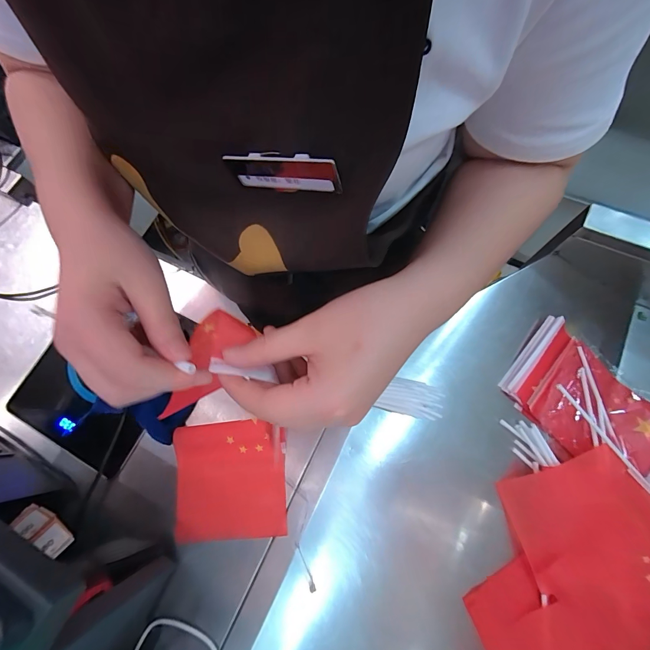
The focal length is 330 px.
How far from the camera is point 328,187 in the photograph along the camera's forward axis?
18.9cm

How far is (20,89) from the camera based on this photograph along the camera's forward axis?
26.5 cm

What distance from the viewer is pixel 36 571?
0.704ft

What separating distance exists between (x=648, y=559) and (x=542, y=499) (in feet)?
0.444

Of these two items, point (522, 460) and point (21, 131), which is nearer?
point (21, 131)

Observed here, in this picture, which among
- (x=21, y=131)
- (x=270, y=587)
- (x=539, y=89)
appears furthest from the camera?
(x=270, y=587)

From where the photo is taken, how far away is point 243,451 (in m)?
0.412

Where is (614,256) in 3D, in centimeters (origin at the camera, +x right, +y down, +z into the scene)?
(47.3, -11.2, 54.3)

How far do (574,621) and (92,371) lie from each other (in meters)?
0.588

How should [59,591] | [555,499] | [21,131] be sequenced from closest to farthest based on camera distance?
[59,591] → [21,131] → [555,499]

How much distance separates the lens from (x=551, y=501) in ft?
1.403

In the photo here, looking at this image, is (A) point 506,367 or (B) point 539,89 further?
(A) point 506,367

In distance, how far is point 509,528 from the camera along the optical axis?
0.439 m

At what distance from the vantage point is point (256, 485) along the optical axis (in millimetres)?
407

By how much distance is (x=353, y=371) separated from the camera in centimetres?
17.0

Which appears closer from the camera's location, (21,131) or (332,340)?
(332,340)

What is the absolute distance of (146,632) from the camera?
1.221ft

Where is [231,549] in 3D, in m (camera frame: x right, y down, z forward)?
(-0.123, 0.295, 0.436)

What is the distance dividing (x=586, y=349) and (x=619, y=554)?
0.859 feet

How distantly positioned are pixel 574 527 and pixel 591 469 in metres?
0.079

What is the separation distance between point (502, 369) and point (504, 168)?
317mm

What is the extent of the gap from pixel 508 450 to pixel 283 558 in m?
0.324

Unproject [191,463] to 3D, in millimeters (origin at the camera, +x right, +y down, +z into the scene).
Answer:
(-166, 172, 413)
